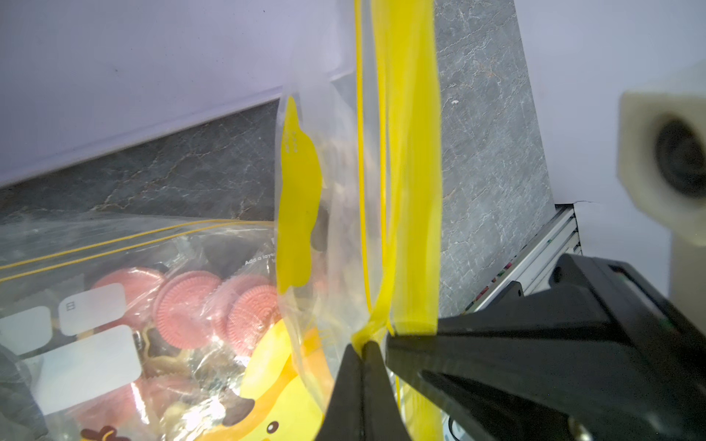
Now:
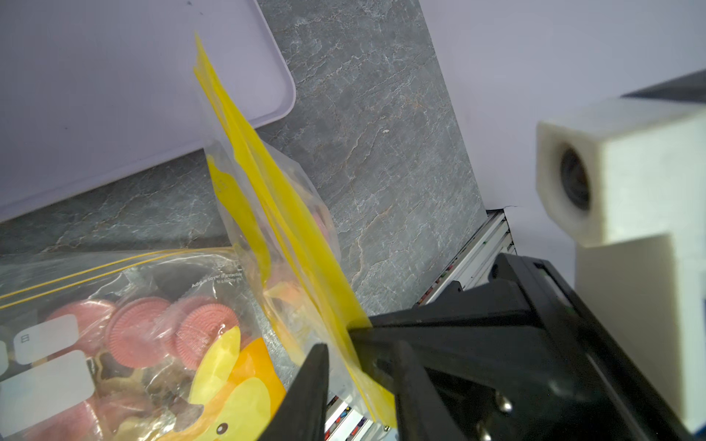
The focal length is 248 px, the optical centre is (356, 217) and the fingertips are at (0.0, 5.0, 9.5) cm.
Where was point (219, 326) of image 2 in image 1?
[273, 311]
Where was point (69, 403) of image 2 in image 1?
[115, 384]
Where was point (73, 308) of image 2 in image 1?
[121, 276]
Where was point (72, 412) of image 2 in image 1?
[118, 393]
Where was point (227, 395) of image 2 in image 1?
[279, 391]
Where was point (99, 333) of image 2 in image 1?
[147, 307]
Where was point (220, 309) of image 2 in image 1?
[274, 292]
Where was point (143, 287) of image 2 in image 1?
[193, 260]
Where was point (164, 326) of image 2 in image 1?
[216, 306]
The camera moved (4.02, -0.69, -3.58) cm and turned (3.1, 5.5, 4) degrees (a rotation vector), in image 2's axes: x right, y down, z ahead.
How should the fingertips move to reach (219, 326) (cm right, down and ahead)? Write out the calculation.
In image 1: (273, 311)
Lens distortion: small
With the camera's turn undone = (273, 311) rotated by (-3.1, -5.5, -4) degrees = (251, 337)
Disparity in x = 251 - 219 = 32 px
Pixels from centre = 251 - 356 = -105 px
Depth = (focal length * move right - pixels from centre * move ahead) / disparity = (248 * 4.02 - (-105) * (-3.58)) / 32 = (996.96 - 375.9) / 32 = 621.06 / 32 = 19.4 cm
Right of the camera ≈ -10.7 cm
Down from the camera ≈ 8.0 cm
Offset = (right, down, depth) - fingertips = (-10.7, 8.0, 19.4) - (0.0, 5.0, 9.5) = (-10.7, 3.0, 9.9) cm
Would the fingertips close on that exact spot? no
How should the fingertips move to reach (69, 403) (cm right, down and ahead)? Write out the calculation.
In image 1: (115, 384)
Lens distortion: small
With the camera's turn undone = (115, 384) rotated by (-3.1, -5.5, -4) degrees = (66, 444)
Disparity in y = 444 - 403 = 41 px
Pixels from centre = 444 - 217 = 227 px
Depth = (focal length * move down - pixels from centre * move ahead) / disparity = (248 * (-0.69) - 227 * (-3.58)) / 41 = (-171.12 - (-812.66)) / 41 = 641.54 / 41 = 15.6 cm
Right of the camera ≈ -18.1 cm
Down from the camera ≈ 10.9 cm
Offset = (right, down, depth) - fingertips = (-18.1, 10.9, 15.6) - (0.0, 5.0, 9.5) = (-18.1, 5.9, 6.1) cm
Would the fingertips close on that exact spot? no
